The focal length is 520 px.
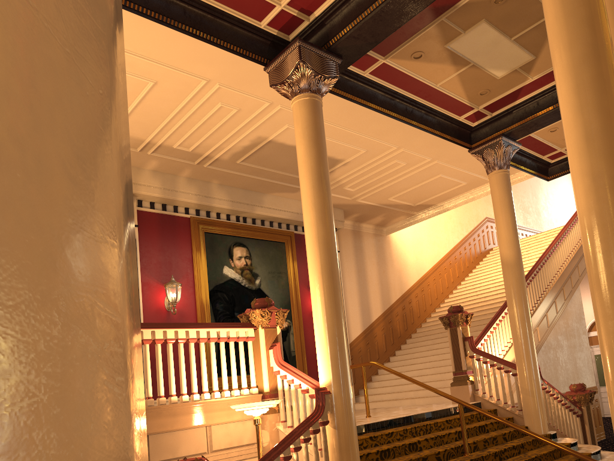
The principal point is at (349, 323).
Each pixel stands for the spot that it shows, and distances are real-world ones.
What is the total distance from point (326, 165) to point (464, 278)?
11.7m

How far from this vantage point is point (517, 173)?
38.1 feet

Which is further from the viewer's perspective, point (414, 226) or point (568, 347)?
point (414, 226)

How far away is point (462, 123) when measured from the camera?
874 centimetres

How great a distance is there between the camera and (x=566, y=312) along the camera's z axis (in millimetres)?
12922

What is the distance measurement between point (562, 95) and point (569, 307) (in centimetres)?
1077

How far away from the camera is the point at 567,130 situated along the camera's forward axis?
10.6 feet

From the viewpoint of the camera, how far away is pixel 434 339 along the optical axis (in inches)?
526

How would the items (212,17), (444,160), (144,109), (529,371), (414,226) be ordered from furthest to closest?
(414,226) → (444,160) → (529,371) → (144,109) → (212,17)

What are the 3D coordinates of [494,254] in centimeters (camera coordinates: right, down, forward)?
(489, -231, 1753)

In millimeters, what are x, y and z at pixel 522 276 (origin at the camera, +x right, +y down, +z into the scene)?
(2894, -783, 8677)

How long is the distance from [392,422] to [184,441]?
309cm

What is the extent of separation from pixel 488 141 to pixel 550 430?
495cm

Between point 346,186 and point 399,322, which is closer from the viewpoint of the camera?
point 346,186

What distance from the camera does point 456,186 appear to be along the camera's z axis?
39.3 feet

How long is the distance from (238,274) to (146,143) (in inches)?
125

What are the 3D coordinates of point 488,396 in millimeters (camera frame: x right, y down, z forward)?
(2652, 1368, 9782)

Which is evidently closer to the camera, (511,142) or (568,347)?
(511,142)

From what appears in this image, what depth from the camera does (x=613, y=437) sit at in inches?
520

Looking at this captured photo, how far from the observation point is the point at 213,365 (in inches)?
238

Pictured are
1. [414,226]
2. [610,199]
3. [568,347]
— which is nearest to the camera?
[610,199]

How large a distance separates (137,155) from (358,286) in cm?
635

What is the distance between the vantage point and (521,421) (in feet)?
28.3
